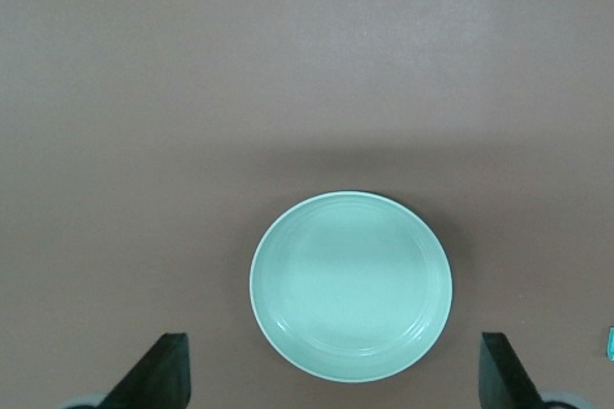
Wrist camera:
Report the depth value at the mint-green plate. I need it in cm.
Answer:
Approx. 49.9cm.
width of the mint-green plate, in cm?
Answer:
Approx. 19.7cm.
